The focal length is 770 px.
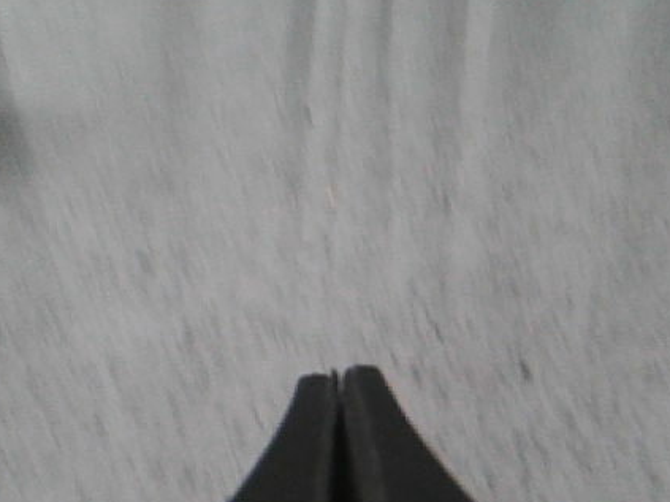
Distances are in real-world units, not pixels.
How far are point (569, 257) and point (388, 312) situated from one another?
6.7cm

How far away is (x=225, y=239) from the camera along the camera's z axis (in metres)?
0.27

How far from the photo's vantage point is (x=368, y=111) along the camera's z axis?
14.11 inches

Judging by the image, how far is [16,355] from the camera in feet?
0.74

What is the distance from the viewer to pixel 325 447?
90mm

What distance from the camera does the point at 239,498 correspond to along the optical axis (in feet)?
0.27

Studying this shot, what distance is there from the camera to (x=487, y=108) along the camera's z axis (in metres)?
0.36

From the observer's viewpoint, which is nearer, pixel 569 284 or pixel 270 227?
pixel 569 284

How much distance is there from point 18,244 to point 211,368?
0.10 meters

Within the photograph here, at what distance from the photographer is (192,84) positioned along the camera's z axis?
39.1 centimetres

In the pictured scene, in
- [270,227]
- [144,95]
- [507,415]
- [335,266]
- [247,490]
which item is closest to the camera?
[247,490]

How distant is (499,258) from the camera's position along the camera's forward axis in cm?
25.7

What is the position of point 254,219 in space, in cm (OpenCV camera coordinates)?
(-3.0, -1.2, 28.3)

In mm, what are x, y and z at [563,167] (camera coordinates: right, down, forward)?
(91, -34, 308)

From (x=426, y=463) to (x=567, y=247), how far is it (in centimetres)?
18.9

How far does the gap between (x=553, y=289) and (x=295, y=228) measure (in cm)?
9.1

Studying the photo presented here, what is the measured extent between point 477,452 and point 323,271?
8.6cm

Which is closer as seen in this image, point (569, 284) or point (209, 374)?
point (209, 374)

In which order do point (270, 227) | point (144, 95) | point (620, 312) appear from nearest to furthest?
point (620, 312), point (270, 227), point (144, 95)

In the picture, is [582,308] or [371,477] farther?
[582,308]

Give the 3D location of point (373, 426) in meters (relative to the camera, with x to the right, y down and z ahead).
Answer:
(0.005, 0.021, 0.094)

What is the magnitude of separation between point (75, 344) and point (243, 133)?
0.14 m

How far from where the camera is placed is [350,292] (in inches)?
9.61
